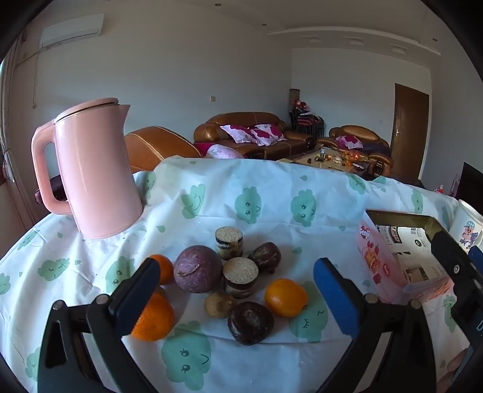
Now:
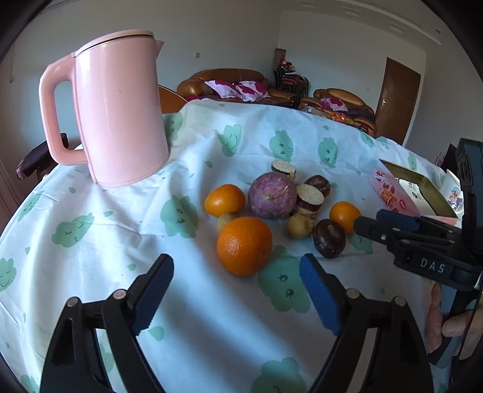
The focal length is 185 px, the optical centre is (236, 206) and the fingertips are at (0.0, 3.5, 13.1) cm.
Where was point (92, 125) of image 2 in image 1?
[72, 185]
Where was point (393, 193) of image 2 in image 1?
[377, 255]
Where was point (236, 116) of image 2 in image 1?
[202, 175]
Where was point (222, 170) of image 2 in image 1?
[174, 234]
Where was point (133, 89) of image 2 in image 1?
[100, 155]
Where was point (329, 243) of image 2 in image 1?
[241, 331]
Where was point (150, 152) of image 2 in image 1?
[119, 212]
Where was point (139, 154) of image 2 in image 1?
[108, 213]
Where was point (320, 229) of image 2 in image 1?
[233, 314]
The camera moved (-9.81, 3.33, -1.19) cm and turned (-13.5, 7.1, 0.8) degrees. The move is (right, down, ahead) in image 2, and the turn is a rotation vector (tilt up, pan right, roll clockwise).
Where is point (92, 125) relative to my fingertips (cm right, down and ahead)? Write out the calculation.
Match in image 1: (72, 185)
Lens distortion: too large to triangulate
Estimated depth ≈ 17.1 cm
Right of the camera ≈ -18.9 cm
Down from the camera ≈ -10.7 cm
From the fingertips = (right, down, depth) - fingertips = (-18.9, -10.7, 17.1) - (0.0, 3.5, 13.1) = (-18.9, -14.2, 4.0) cm
Between the fingers? no
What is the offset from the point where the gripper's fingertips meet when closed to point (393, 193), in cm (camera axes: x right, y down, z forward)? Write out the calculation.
Match in image 1: (377, 255)
Lens distortion: too large to triangulate
Estimated depth ≈ 21.2 cm
Right of the camera ≈ 24.9 cm
Down from the camera ≈ -2.0 cm
From the fingertips = (right, down, depth) - fingertips = (24.9, -2.0, 21.2) - (0.0, 3.5, 13.1) = (24.9, -5.5, 8.1) cm
Between the fingers? no
